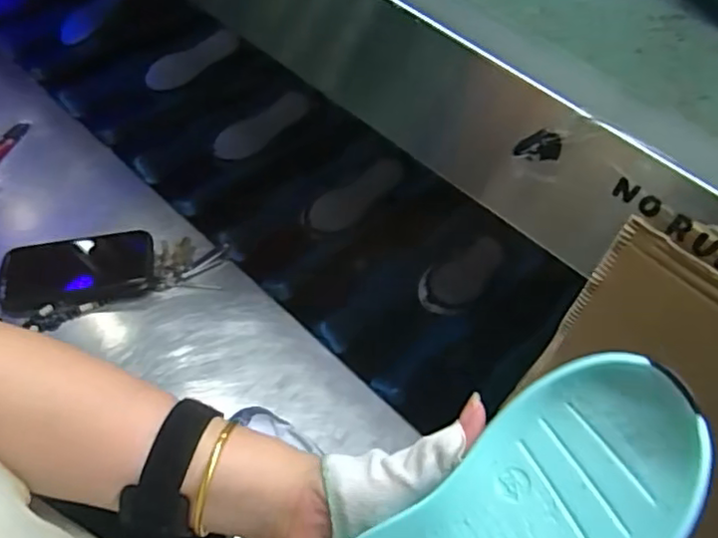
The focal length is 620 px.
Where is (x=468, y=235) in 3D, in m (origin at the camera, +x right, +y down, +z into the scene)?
(0.148, -0.045, 0.841)

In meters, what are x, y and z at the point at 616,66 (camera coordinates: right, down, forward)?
(0.144, -0.113, 0.348)

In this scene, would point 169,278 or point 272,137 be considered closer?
point 169,278

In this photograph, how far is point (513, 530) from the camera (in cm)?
26.6

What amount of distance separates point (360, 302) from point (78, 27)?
74.0 centimetres

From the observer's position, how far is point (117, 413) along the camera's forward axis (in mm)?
310

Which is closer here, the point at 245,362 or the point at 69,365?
the point at 69,365

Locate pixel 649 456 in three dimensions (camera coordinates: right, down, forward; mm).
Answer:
(116, 75, 248)

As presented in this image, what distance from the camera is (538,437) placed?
27.1cm

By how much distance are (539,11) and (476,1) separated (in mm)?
38

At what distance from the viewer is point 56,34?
41.92 inches

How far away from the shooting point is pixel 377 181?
853 millimetres

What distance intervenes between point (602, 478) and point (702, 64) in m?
0.254

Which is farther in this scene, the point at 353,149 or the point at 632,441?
the point at 353,149

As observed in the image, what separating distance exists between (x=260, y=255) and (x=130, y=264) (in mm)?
167

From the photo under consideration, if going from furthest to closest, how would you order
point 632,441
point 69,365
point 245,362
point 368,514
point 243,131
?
point 243,131 > point 245,362 > point 69,365 > point 368,514 > point 632,441

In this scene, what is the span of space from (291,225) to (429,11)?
0.500 m

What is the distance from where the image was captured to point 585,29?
36.4 cm

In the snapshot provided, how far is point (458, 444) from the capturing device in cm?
27.9

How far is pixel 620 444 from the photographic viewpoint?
10.05 inches

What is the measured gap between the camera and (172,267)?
2.353 ft

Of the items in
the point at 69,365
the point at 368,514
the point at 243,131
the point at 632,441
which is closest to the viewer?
the point at 632,441

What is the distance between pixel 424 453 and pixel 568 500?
6.4 centimetres
